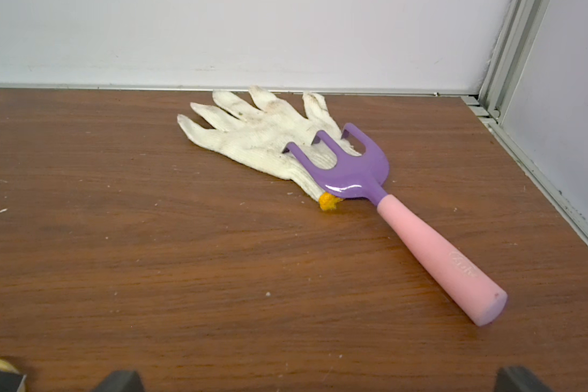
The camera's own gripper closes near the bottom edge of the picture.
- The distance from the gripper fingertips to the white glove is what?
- approximately 30.2 centimetres
